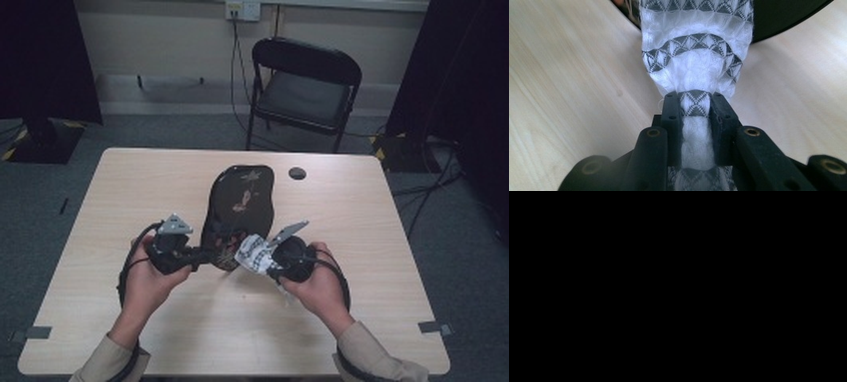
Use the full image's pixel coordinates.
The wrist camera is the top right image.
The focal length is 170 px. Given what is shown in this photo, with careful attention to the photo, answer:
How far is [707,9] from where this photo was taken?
0.088 metres

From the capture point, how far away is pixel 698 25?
90 mm

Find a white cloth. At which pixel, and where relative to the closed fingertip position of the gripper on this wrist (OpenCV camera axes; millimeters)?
[696,60], offset (0, -24, -28)

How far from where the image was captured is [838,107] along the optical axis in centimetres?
17.0

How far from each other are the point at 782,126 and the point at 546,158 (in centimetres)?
21.5

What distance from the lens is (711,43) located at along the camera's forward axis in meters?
0.086

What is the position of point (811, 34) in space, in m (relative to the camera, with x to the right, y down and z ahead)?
(0.146, -0.067, 0.187)

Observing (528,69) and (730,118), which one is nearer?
(730,118)

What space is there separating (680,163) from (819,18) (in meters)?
0.226

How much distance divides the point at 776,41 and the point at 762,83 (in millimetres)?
51

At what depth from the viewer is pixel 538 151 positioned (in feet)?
0.495

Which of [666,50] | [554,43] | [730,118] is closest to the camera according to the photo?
[730,118]

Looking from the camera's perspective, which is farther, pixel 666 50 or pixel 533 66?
pixel 533 66

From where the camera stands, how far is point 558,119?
0.158m

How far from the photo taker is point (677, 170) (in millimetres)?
77

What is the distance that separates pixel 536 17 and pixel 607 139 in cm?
15.1

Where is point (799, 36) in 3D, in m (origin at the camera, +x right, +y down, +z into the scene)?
(0.132, -0.063, 0.186)

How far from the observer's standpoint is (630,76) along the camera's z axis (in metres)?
0.169
